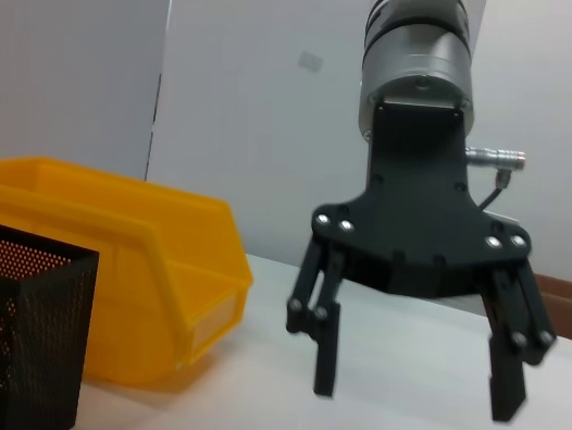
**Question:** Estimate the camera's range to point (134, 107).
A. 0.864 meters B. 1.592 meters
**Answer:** A

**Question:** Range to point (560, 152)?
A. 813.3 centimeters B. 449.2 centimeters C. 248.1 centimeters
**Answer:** C

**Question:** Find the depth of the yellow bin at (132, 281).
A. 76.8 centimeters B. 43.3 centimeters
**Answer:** B

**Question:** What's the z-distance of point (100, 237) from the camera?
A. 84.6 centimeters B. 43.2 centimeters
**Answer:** B

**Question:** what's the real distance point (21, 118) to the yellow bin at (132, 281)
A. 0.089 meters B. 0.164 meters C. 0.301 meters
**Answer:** C

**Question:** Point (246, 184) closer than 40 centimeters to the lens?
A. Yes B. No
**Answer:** B

